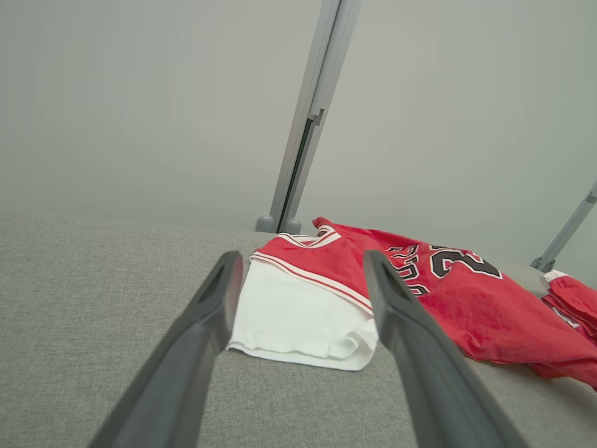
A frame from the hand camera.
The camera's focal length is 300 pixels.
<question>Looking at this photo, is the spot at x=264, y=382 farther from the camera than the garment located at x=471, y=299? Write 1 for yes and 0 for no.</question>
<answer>0</answer>
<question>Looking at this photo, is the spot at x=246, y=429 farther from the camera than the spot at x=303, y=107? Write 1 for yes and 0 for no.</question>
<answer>0</answer>
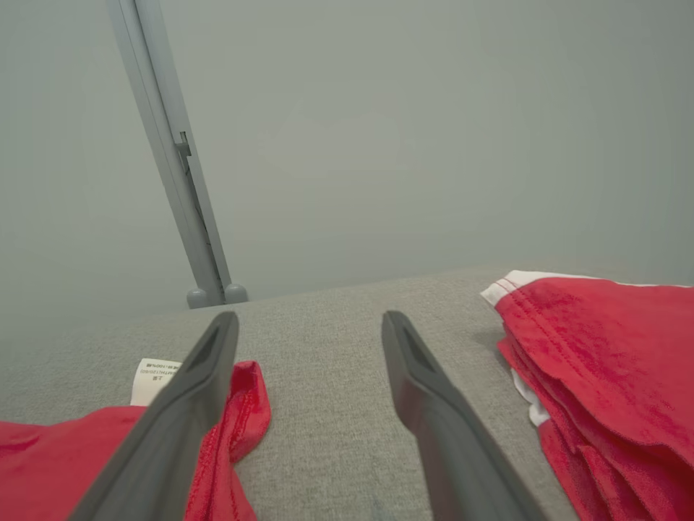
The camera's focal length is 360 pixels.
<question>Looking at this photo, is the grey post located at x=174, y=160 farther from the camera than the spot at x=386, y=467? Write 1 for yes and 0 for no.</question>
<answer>1</answer>
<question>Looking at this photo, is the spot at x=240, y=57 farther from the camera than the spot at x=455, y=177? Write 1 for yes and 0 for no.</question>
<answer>0</answer>
